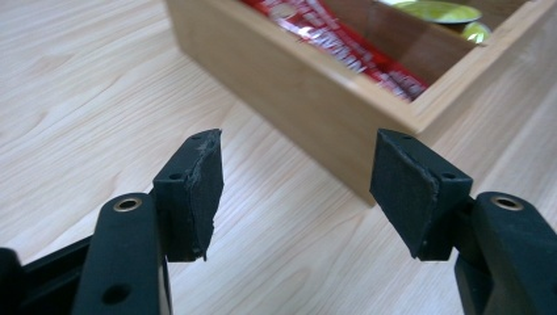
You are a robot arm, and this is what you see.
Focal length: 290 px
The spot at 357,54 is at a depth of 186mm.
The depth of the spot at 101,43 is 281mm.
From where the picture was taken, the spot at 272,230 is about 171mm away.
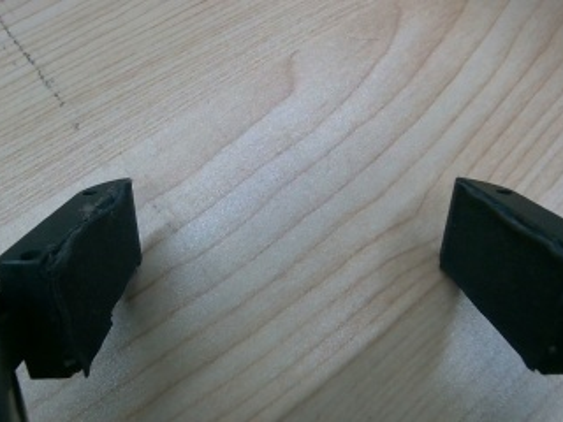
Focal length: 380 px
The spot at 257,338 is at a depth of 92mm.
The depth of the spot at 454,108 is 124mm.
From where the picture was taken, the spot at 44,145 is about 111mm away.
